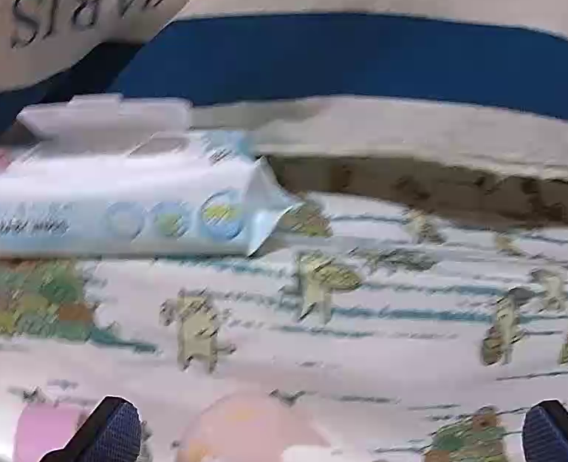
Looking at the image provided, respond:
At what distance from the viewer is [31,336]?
0.787 feet

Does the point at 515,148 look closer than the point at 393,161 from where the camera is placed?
Yes

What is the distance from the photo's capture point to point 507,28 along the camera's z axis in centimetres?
27.7

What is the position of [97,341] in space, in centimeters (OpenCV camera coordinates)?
(-11.2, 6.2, 24.7)

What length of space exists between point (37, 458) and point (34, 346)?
0.233ft

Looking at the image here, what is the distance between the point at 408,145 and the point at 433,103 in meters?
0.036

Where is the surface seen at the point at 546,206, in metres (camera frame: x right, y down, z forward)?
(0.287, -0.032, 0.441)

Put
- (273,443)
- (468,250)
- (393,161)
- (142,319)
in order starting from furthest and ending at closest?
(393,161) → (468,250) → (142,319) → (273,443)

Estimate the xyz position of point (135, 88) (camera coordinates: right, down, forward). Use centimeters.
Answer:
(-10.5, -10.1, 29.8)

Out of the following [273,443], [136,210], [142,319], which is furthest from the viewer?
[142,319]

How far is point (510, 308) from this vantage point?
276mm

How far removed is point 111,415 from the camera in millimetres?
100

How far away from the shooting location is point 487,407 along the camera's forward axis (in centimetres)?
29.1

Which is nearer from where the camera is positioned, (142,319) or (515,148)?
(142,319)

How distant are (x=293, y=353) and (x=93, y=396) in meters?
0.131

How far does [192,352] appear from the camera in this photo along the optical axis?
254 millimetres

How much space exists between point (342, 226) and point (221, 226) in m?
0.132

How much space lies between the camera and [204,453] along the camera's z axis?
0.671 feet

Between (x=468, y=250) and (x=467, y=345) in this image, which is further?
(x=468, y=250)

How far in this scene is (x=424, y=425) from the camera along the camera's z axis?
0.946 ft

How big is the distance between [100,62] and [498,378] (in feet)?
1.200

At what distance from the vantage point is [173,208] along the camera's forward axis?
227mm

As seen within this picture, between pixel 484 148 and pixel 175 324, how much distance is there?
23.8 cm
